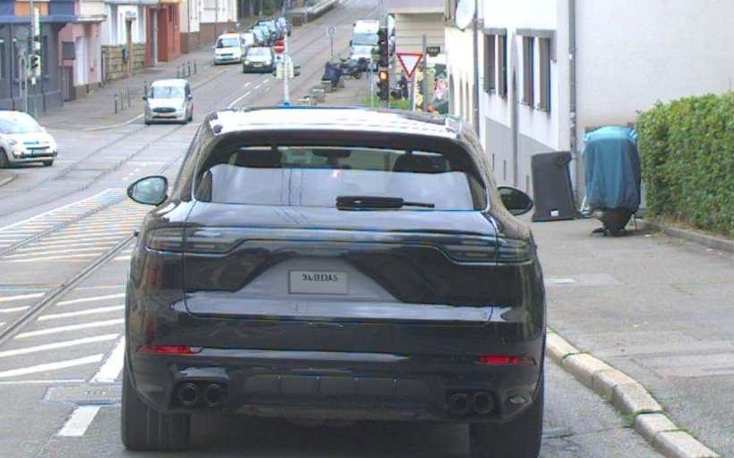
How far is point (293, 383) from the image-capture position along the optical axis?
13.2 metres

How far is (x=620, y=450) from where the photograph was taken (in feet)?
48.9

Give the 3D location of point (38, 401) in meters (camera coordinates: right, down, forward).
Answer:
(-1.78, 0.93, 16.59)

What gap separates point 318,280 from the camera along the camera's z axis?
13.3 m

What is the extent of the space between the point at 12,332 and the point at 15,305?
330cm

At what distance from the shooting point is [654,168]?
125 ft

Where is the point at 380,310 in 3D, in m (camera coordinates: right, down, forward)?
(0.06, 0.35, 13.29)

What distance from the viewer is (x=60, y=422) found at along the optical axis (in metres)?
15.5

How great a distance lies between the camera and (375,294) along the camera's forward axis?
516 inches

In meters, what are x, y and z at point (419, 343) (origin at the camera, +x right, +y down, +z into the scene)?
(0.23, 0.49, 13.27)

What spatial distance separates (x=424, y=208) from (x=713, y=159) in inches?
939

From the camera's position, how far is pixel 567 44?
5419cm

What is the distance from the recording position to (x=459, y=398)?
13.3 metres

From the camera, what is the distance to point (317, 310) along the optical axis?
13.2 meters
